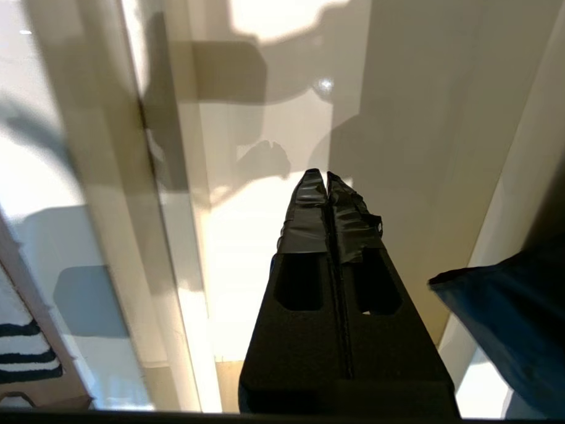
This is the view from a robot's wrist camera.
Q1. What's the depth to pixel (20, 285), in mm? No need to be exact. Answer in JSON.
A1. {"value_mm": 636}

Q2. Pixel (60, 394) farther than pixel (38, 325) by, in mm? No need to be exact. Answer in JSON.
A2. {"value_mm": 109}

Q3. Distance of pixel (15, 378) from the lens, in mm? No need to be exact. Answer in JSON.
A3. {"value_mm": 751}

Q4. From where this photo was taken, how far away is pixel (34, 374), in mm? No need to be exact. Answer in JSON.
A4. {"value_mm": 752}

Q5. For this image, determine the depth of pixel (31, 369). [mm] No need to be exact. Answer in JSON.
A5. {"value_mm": 745}

